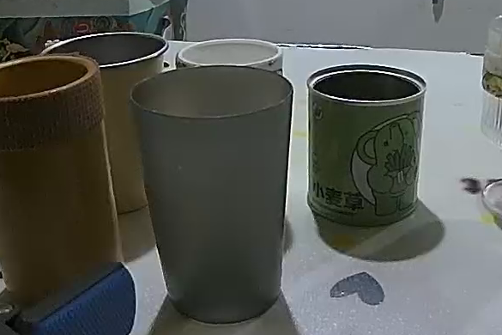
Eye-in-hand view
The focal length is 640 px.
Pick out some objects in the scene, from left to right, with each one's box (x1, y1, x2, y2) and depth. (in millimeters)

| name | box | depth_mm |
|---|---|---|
| metal cup | [44, 32, 168, 213] | 397 |
| metal cup | [131, 66, 293, 323] | 259 |
| white cup | [177, 39, 282, 74] | 379 |
| green can | [308, 64, 426, 227] | 366 |

